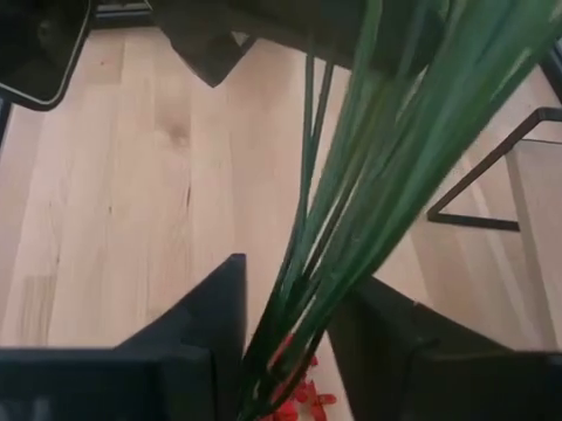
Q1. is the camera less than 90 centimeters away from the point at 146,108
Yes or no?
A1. yes

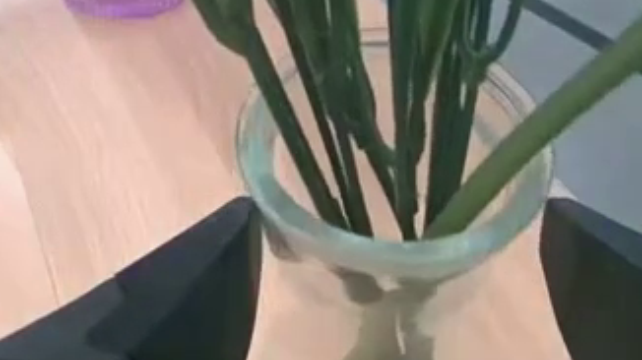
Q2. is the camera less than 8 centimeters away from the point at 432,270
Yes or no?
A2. no

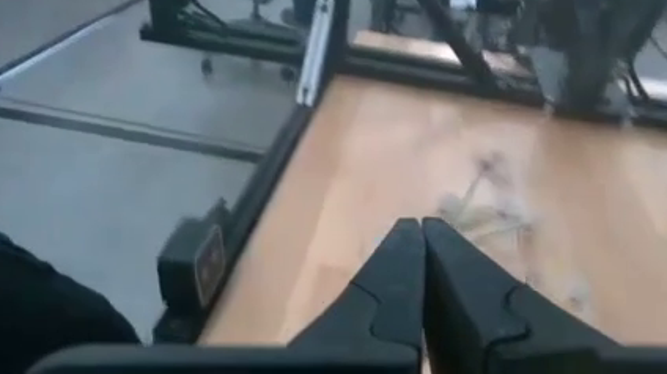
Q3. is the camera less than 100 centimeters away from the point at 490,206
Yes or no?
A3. yes

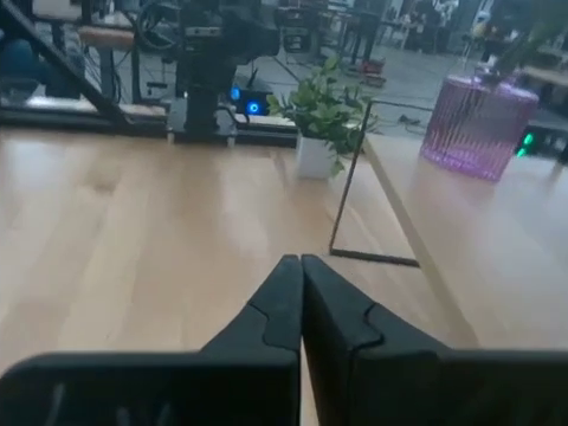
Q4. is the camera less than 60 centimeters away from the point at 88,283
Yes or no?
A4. yes

